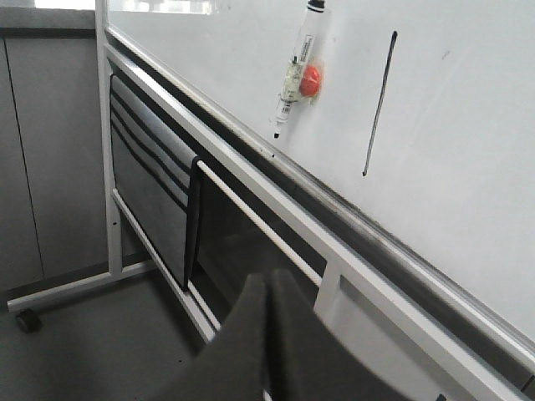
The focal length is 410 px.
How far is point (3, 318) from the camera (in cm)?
121.1
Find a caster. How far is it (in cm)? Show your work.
Position in the image: (29, 319)
Edge pixels: (22, 310), (34, 332)
Span in the image = √((34 - 22)² + (332 - 310)²) = 25 px
True span ≈ 7.3 cm
Depth = focal length × true span / span in the image = 410 × 7.3 / 25 = 119.7 cm
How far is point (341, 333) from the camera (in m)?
0.445
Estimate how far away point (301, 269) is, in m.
0.470
